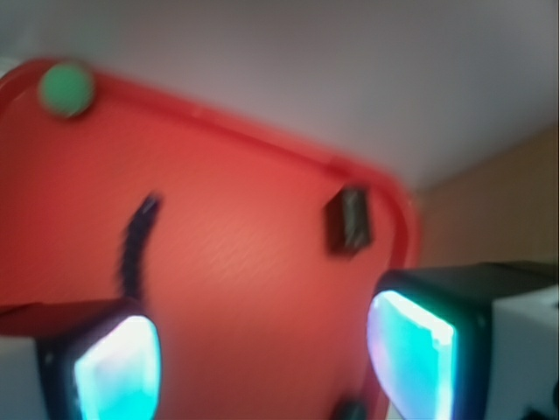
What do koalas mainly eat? Koalas mainly eat eucalyptus leaves.
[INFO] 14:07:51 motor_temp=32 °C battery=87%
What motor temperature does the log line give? The log line gives a motor temperature of 32 °C.
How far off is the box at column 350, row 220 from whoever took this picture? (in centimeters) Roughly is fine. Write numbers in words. twenty-four centimetres
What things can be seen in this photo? Red tray, green ball, dark block, slim dark object, gripper fingers
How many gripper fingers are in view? Two
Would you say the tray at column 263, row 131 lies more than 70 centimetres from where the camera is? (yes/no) no
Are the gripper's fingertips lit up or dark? Lit up
